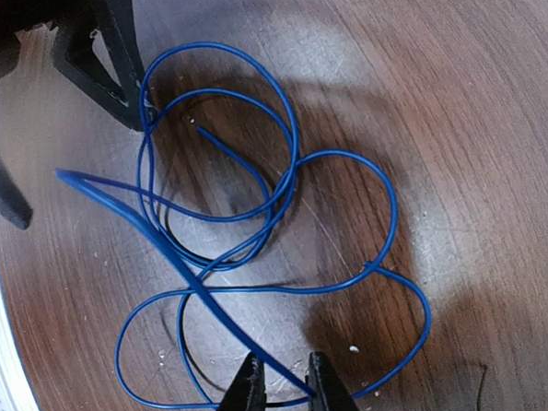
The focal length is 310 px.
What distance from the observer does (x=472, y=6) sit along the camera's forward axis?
0.097 metres

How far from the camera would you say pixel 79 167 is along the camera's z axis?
16.0 centimetres

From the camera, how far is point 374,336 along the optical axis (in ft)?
0.340

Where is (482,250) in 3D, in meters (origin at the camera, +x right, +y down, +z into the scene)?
(0.074, 0.016, 0.093)

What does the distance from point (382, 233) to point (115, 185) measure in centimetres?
12.7

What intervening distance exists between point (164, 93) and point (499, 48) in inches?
6.10

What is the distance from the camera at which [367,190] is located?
108 millimetres

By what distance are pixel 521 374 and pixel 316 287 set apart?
3.66 inches

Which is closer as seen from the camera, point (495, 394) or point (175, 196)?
point (495, 394)

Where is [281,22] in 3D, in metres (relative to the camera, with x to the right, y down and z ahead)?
(0.003, -0.082, 0.124)

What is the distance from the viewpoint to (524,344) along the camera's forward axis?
83 millimetres

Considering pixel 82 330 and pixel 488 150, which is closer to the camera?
pixel 488 150

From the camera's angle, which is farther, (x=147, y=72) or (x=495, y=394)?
(x=147, y=72)

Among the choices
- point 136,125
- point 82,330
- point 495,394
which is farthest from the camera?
point 82,330

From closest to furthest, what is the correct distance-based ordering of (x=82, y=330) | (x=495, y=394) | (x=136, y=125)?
(x=495, y=394) → (x=136, y=125) → (x=82, y=330)

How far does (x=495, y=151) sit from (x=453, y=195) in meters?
0.024

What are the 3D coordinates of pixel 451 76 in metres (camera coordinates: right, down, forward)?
(0.068, -0.049, 0.100)

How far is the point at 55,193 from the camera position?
0.553 ft

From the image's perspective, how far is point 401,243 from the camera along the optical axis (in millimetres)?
103

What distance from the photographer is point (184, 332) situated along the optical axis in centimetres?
12.9

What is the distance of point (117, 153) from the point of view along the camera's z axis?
0.492ft

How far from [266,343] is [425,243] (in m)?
0.072
